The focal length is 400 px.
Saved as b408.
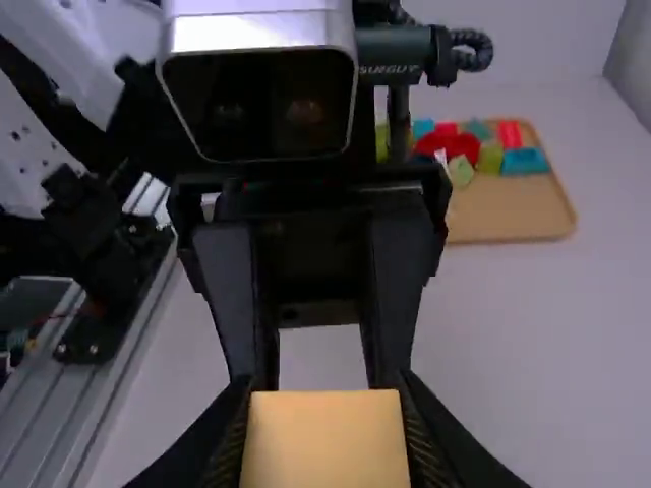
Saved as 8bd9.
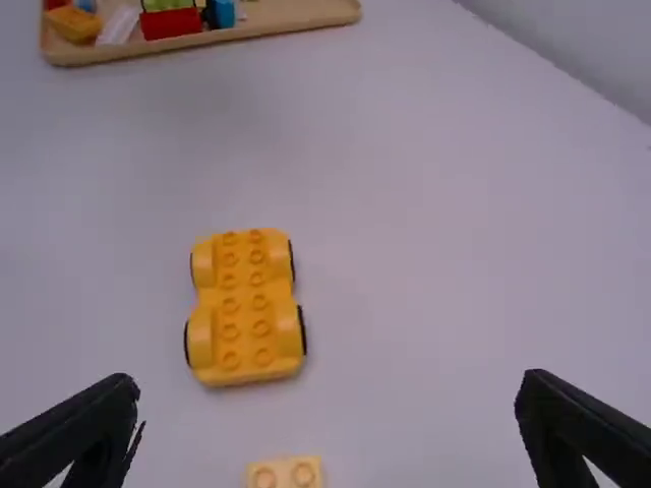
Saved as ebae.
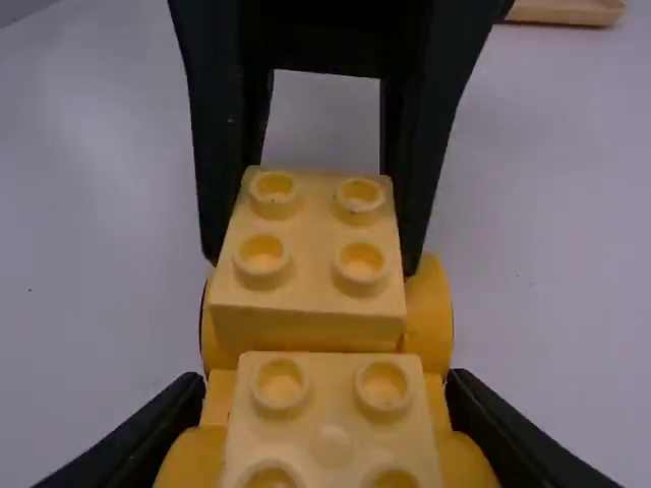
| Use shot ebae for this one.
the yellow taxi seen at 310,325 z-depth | 6.8 centimeters |
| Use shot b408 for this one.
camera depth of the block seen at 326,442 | 8.3 centimeters |
